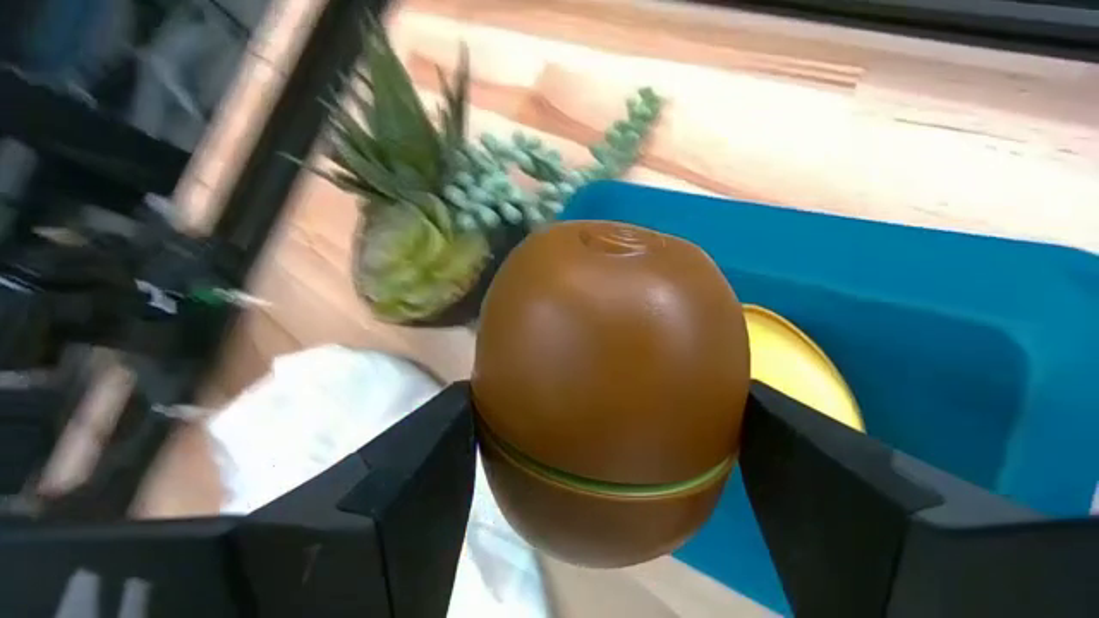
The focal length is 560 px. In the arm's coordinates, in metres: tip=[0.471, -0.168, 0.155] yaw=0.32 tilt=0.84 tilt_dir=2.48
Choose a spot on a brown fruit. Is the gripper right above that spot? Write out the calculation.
Brown fruit: at (612, 361)
Going straight down, the gripper lands at: (614, 404)
Error right in the image ≈ 0.012 m
Error up in the image ≈ 0.002 m
Image right, in the arm's axes = (cos(yaw), sin(yaw)) = (cos(0.32), sin(0.32)) = (0.949, 0.315)
Image up, in the arm's axes = (-sin(yaw), cos(yaw)) = (-0.315, 0.949)
Move = error right × image right + error up × image up = 0.012 × (0.949, 0.315) + 0.002 × (-0.315, 0.949) = (0.011, 0.006) m
New position = tip + move = (0.471, -0.168) + (0.011, 0.006) = (0.482, -0.162) m
Length of the move = √(0.011² + 0.006²) = 0.013 m
Lined up (within 0.02 m)? 0.013 < 0.02, so yes
